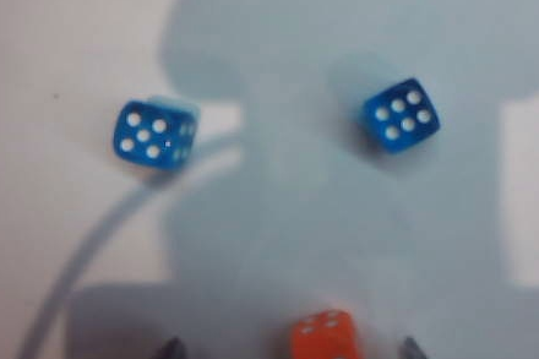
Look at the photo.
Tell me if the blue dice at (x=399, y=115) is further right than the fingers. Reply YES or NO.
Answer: YES
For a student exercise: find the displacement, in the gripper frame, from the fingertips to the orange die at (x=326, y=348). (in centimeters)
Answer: 0.5 right, 0.9 down and 0.5 forward
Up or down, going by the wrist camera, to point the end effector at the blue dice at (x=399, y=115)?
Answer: up
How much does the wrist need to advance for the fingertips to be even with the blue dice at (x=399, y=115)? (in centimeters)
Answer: 2.7
